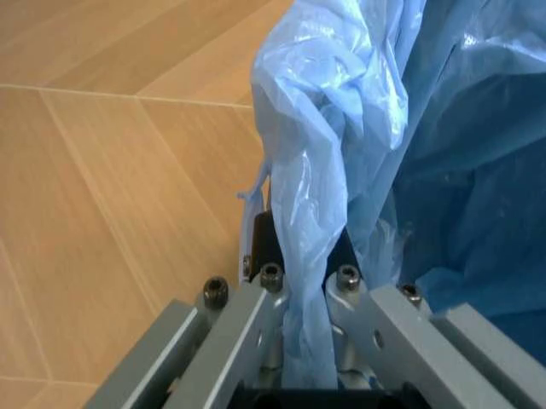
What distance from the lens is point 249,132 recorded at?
534 millimetres

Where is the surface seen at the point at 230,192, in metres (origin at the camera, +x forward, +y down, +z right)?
(0.485, -0.018, -0.072)

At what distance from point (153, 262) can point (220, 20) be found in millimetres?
461

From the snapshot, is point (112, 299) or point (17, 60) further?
point (17, 60)

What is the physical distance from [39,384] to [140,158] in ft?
0.95

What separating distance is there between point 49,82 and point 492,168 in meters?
0.74

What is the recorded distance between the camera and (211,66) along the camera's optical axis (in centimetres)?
59.5

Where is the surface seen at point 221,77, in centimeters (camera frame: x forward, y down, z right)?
(58.6, -20.7, -10.7)

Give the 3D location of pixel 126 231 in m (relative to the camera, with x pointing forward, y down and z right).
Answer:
(0.451, 0.030, -0.238)

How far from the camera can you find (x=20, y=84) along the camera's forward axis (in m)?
0.56

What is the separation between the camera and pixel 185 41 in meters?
0.62

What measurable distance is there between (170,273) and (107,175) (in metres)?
0.19

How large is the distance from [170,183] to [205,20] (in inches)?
13.60

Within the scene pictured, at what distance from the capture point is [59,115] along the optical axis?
21.15 inches

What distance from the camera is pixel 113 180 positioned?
0.48m

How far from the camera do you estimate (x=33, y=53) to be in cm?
59.9

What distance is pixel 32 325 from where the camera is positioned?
0.40 m

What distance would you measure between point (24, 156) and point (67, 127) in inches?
3.16

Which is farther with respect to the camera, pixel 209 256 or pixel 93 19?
pixel 93 19

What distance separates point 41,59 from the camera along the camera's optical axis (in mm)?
592
